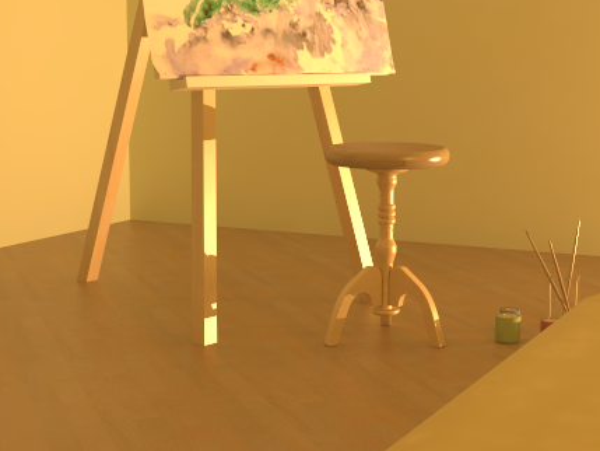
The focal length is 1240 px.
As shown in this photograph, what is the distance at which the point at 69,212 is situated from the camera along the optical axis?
217 inches

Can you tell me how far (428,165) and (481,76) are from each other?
1.80 m

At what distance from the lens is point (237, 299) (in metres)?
4.10

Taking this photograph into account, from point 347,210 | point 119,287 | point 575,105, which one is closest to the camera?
point 347,210

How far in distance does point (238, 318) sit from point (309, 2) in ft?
3.28

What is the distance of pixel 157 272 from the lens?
4.58 m

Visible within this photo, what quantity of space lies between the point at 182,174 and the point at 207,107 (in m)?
2.22

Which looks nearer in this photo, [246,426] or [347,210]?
[246,426]

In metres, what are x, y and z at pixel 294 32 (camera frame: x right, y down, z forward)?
(-0.02, -0.58, 3.77)

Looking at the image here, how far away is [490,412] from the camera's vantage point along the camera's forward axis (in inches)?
54.7

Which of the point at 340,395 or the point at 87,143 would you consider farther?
the point at 87,143

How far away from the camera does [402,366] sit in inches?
128

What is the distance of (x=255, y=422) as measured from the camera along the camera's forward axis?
2.78m

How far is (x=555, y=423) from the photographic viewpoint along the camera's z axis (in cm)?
135

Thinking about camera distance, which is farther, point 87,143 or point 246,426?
point 87,143

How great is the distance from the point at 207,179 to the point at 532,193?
75.1 inches

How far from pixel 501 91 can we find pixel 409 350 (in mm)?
1910

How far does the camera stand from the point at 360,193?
5.36 m

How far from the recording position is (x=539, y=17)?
4.90 metres

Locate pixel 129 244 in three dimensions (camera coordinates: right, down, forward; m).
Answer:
(-0.70, 0.08, 5.20)

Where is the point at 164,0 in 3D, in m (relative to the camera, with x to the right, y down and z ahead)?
(-0.37, -0.61, 3.41)

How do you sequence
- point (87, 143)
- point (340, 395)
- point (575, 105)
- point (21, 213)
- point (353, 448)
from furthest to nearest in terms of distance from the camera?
point (87, 143)
point (21, 213)
point (575, 105)
point (340, 395)
point (353, 448)

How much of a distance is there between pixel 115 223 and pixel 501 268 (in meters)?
1.98
